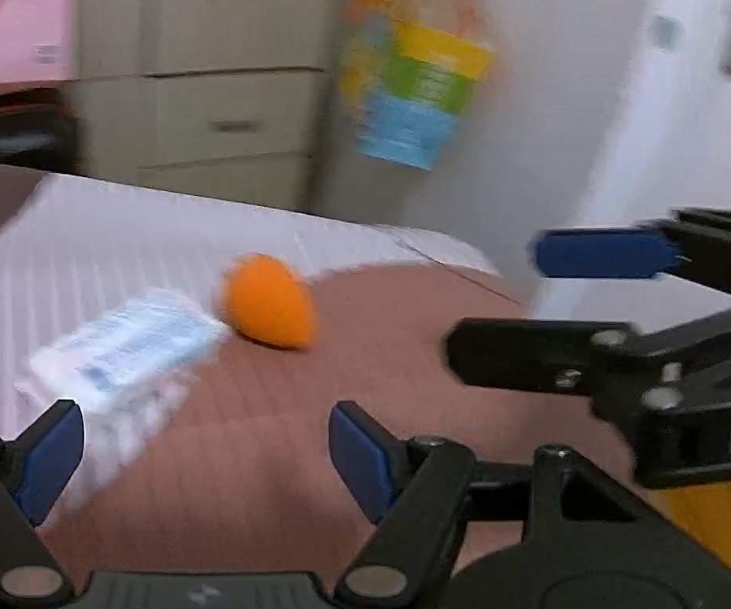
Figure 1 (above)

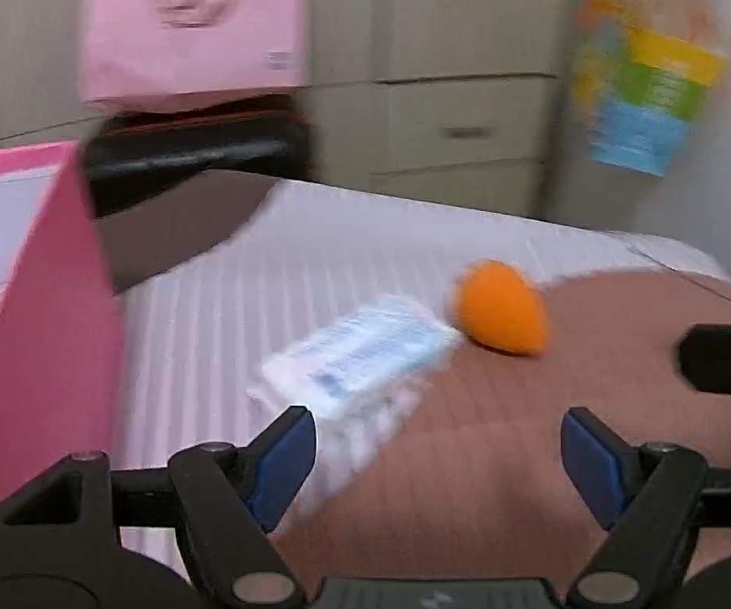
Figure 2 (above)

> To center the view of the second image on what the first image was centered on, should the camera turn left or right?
right
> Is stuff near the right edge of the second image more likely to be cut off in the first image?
no
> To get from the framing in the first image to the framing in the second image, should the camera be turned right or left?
left
